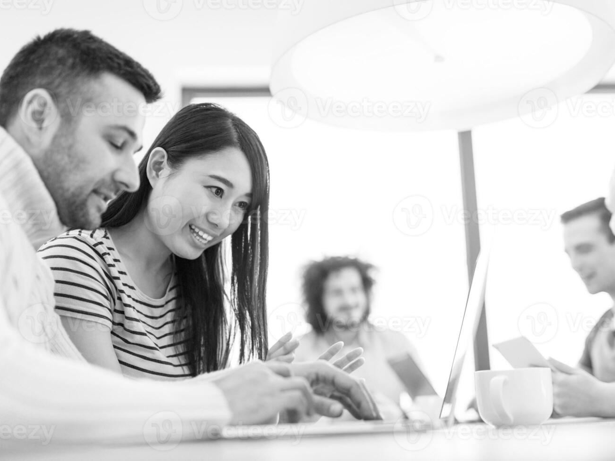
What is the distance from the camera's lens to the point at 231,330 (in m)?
1.00

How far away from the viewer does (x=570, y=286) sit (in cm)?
223

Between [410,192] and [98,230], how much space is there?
1.62 metres

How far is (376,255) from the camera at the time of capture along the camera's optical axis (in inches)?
91.7

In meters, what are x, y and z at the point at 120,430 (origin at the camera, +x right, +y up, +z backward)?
(-0.17, -0.18, -0.52)

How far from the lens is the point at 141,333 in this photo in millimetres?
833

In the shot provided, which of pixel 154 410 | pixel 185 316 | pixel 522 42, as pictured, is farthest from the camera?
pixel 185 316

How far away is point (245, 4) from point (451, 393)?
186cm

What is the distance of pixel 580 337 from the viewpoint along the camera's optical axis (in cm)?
225

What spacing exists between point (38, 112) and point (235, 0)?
173 centimetres

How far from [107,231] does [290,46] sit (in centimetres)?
46

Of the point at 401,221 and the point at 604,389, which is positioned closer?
the point at 604,389

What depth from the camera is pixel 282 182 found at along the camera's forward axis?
7.41 ft

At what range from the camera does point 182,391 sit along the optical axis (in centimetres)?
57

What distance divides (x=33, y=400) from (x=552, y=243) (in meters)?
2.10

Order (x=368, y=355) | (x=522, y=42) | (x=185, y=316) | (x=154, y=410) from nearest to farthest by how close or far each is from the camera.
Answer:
(x=154, y=410) < (x=522, y=42) < (x=185, y=316) < (x=368, y=355)

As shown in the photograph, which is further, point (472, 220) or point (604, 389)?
point (472, 220)

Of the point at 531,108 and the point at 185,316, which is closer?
the point at 531,108

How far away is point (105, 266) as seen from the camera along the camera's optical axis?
0.82m

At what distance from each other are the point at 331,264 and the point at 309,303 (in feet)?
0.60

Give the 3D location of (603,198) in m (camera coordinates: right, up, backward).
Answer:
(0.88, 0.09, -1.72)

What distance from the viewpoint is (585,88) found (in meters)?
0.68

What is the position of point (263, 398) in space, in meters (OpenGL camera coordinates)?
(-0.05, -0.18, -0.62)
